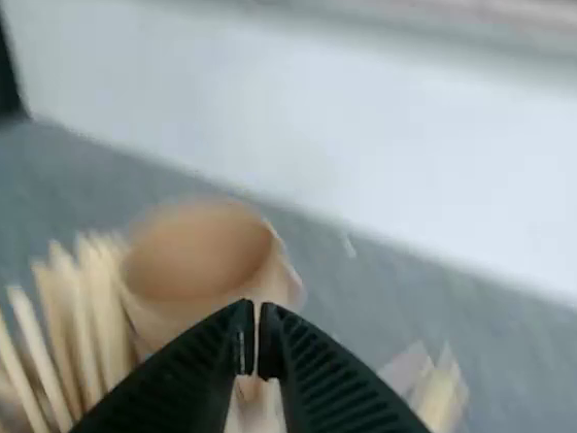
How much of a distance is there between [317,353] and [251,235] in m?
0.14

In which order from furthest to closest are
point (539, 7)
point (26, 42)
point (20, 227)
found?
1. point (26, 42)
2. point (20, 227)
3. point (539, 7)

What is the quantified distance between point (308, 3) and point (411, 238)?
0.832 feet

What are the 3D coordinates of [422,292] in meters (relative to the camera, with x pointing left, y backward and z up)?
(-0.131, -0.453, -0.074)

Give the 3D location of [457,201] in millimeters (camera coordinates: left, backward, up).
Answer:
(-164, -449, 14)

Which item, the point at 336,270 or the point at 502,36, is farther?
the point at 336,270

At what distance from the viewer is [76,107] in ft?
2.19

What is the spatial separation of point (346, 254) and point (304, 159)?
0.376 feet

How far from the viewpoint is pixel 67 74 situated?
0.64 m

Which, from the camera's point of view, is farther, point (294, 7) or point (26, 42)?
point (26, 42)

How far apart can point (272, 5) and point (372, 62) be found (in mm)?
111

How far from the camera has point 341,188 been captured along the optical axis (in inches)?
20.04

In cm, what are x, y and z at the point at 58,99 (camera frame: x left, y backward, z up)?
(33.5, -68.2, 17.0)

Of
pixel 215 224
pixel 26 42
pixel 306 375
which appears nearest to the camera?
pixel 306 375

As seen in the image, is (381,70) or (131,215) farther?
(131,215)

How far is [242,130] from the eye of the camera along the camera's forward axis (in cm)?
53.9

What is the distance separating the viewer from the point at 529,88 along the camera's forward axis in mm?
371

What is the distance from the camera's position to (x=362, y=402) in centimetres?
9.0

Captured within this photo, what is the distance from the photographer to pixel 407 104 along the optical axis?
42.9 cm

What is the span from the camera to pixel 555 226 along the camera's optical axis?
1.362ft

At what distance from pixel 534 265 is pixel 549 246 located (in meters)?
0.03

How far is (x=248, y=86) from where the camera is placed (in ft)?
1.66

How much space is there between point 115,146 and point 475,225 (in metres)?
0.49
